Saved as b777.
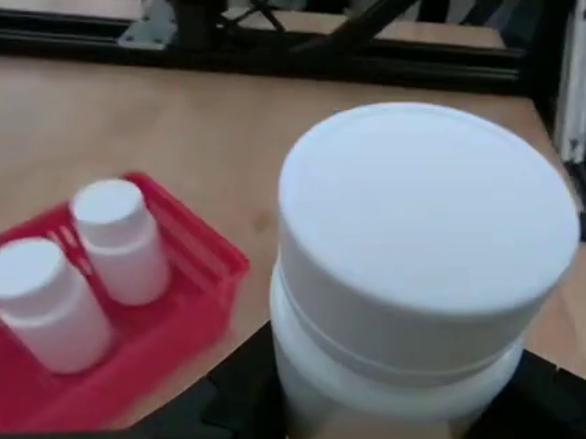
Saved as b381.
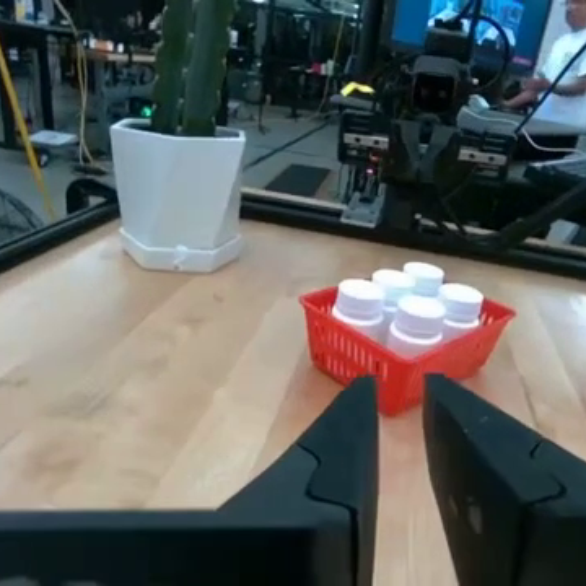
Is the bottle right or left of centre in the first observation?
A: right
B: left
B
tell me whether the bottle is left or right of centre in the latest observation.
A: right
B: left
A
